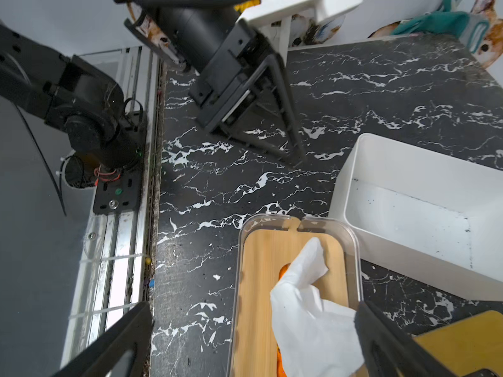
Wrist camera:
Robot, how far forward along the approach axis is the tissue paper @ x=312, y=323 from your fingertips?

0.038 m

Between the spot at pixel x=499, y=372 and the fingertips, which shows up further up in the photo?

The fingertips

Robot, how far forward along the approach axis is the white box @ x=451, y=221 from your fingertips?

0.211 m

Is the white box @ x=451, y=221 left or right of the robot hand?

Right

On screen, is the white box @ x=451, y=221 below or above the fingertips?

Above

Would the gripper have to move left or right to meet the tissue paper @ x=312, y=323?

Right

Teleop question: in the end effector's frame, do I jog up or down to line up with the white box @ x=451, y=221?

Down

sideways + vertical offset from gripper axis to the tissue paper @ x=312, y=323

Right: 0.043 m and down: 0.067 m

